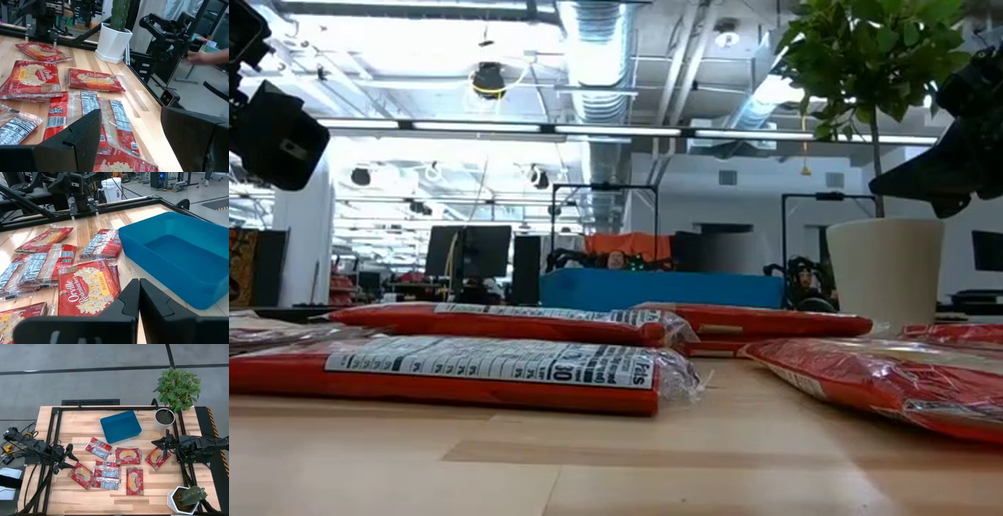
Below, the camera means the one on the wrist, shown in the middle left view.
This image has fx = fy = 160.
> What is the range offset of point (199, 180) behind point (74, 250)? Use a full sentence.
Point (199, 180) is farther from the camera than point (74, 250) by 4.329 meters.
> Is point (59, 208) nearer to the camera than the basket at (199, 263), or the other way round? Use a full sentence.
Looking at the basket at (199, 263) and point (59, 208), the camera sits closer to the basket at (199, 263).
> What's the camera's distance to point (69, 236)? Use a full sentence.
Measured from the camera, point (69, 236) is 0.566 meters away.
> does point (199, 197) sit closer to the lens than point (195, 184) does
(yes/no)
yes
> Length of the straight line joining the basket at (199, 263) and point (69, 236)? Use a full sentence.
A straight line from the basket at (199, 263) to point (69, 236) would be 0.433 meters long.
> For this image, is point (108, 274) less than 0.13 meters away from the camera? (yes/no)
no
> how far is it point (74, 250) to point (195, 184)
Use a full sentence.
Point (195, 184) lies at a distance from point (74, 250) of about 5.375 meters.
